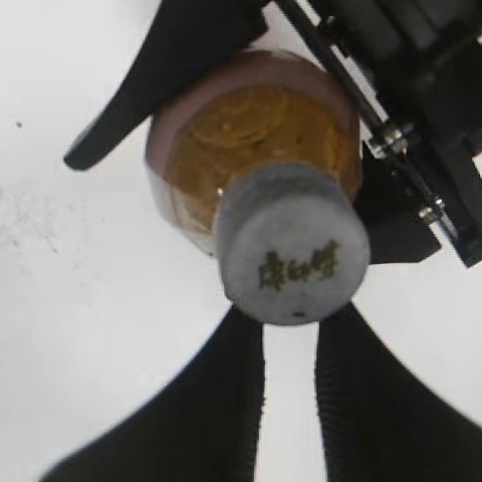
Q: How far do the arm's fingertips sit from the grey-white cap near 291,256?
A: 0.037 m
